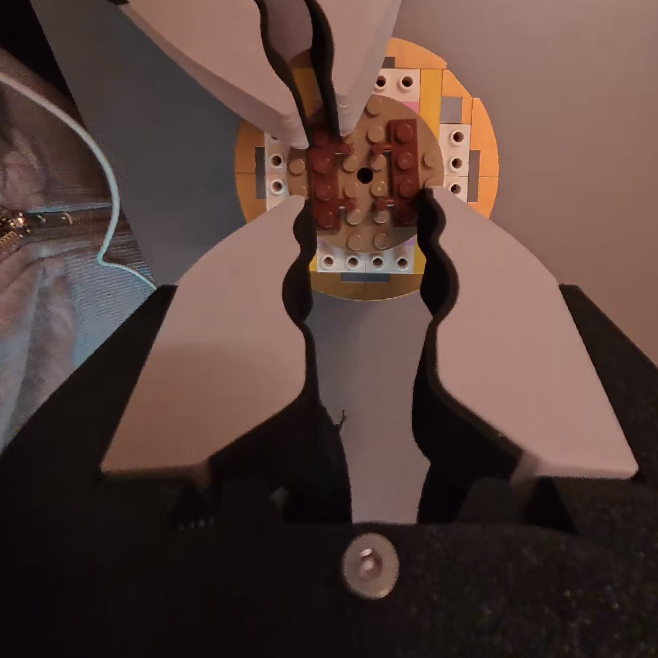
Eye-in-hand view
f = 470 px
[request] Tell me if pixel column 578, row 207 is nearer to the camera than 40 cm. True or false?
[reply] True
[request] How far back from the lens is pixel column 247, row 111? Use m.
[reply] 0.114 m
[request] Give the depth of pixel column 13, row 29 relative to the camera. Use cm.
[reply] 29.6 cm
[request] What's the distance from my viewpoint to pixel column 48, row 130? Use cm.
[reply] 21.4 cm
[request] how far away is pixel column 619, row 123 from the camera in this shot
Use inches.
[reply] 7.2 in
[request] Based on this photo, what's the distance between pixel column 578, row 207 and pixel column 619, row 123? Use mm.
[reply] 40 mm
